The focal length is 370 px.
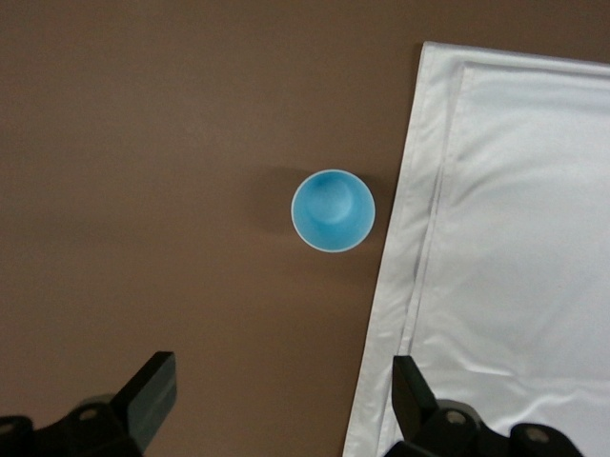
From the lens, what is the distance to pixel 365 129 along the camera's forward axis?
405 millimetres

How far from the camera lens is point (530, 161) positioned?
405 mm

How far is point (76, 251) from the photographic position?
43.6cm

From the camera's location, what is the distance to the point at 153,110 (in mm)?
404

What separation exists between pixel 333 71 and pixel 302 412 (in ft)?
1.36

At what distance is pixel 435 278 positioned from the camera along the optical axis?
433 mm

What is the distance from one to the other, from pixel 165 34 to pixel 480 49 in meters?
0.33

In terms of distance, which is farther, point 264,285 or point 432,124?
point 264,285

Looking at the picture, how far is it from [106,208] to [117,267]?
7.1cm

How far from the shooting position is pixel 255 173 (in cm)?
41.6

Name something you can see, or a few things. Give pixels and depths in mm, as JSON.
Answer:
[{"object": "tabletop", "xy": [143, 191], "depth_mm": 421}, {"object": "cloth", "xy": [515, 257], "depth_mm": 428}, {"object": "blue cup", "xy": [334, 211], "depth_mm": 421}]

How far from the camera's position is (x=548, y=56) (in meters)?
0.39

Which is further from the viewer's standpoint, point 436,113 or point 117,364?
point 117,364

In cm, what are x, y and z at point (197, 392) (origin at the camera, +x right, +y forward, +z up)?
(-14.1, 47.0, -20.5)

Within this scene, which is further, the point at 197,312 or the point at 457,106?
the point at 197,312

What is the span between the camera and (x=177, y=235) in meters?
0.43

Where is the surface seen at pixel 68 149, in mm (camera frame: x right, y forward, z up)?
(-270, 413, 94)

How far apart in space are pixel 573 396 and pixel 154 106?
24.14 inches
